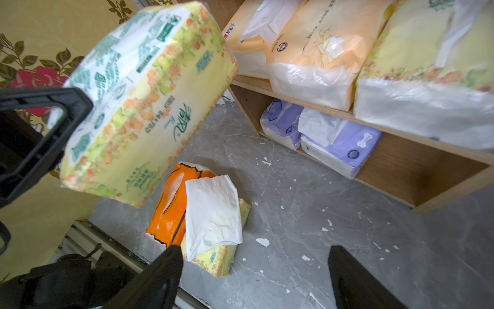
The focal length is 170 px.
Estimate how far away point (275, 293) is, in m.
0.280
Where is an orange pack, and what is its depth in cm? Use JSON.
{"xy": [167, 226], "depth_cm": 31.9}
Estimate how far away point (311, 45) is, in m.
0.164
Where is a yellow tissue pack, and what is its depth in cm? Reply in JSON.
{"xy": [157, 73], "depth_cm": 10.3}
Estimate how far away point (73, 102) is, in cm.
12.7
